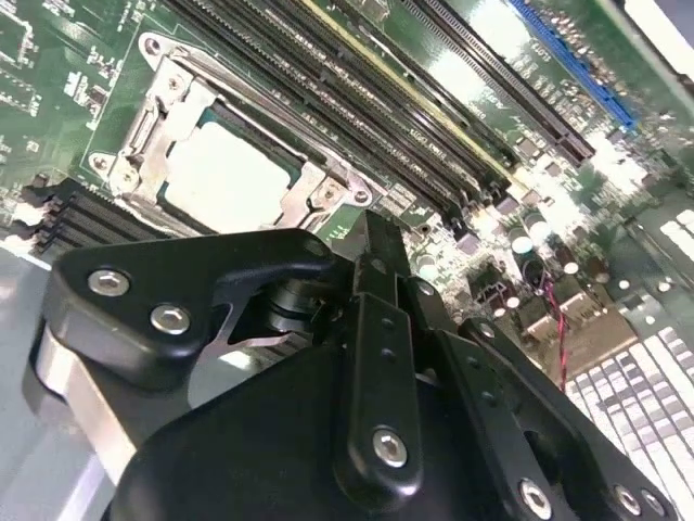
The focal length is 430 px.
The spot at pixel (139, 286) and the cpu at (226, 174): distance (metres)? Return JSON. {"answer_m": 0.106}
How far away does the cpu at (226, 174) sit from the point where this was shot (metres)? Return JSON. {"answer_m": 0.172}
I wonder if the spot at pixel (410, 357) is further away from the camera than the spot at pixel (35, 238). Return JSON. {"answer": false}
